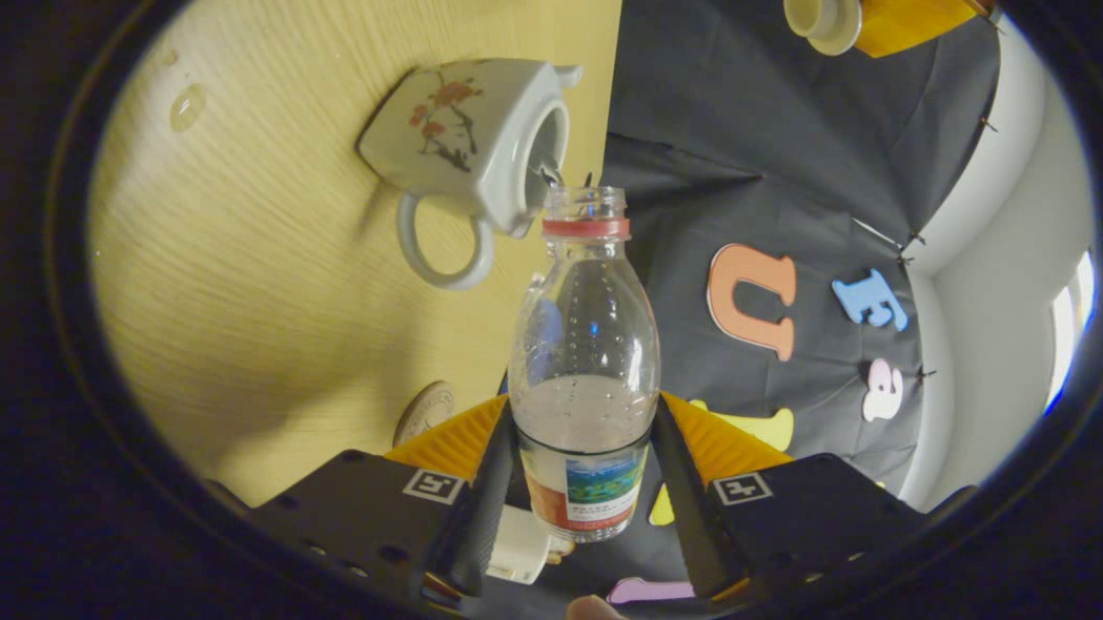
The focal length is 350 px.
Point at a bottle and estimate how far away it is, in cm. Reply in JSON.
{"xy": [585, 339], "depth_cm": 10.7}
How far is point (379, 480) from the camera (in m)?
0.062
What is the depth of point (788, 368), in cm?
66.5
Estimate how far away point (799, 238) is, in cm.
72.6
